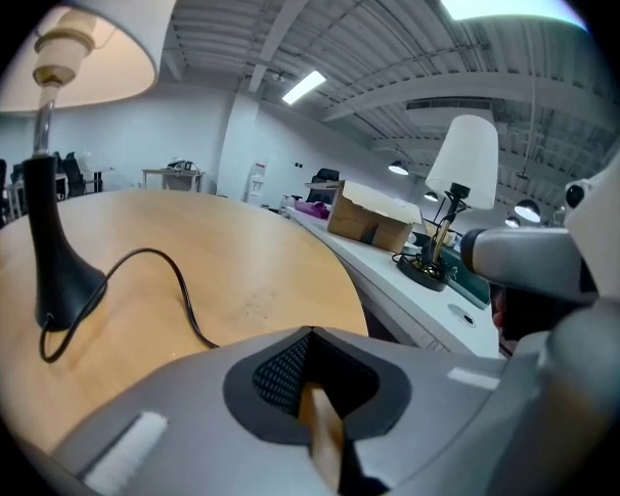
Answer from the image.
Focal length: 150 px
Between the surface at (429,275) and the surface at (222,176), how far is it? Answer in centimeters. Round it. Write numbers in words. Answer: Three hundred eighty-seven centimetres.
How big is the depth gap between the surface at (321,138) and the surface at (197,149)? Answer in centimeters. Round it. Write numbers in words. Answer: One hundred five centimetres.
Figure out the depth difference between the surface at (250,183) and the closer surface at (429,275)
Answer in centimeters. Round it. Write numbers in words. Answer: Three hundred five centimetres.
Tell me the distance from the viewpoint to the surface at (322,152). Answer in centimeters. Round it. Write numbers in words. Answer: Three hundred eighty-five centimetres.
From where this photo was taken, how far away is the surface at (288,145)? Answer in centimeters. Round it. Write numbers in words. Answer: Three hundred forty-one centimetres.
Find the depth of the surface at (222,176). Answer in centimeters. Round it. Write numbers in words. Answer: Three hundred centimetres.
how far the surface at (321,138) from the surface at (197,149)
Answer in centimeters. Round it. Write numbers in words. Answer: Three hundred three centimetres.
